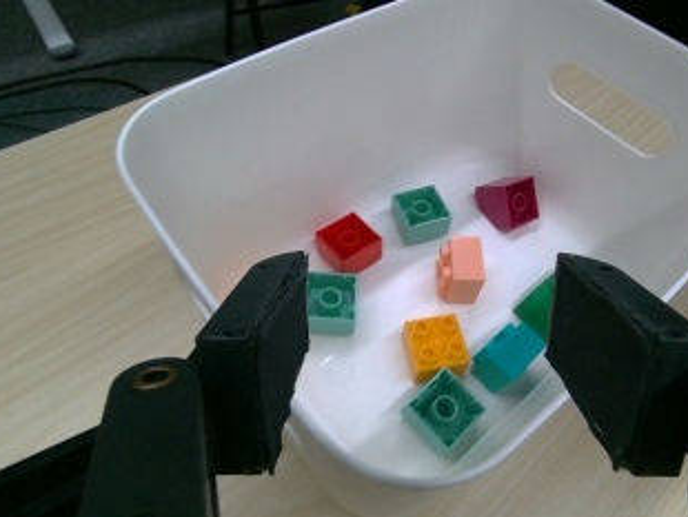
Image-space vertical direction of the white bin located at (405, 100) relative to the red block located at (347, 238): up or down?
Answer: Up.
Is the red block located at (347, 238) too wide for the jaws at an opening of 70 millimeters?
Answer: No.
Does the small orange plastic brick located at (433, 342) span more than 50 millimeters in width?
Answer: No.
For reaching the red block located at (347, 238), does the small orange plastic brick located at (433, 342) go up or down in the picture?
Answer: Up.
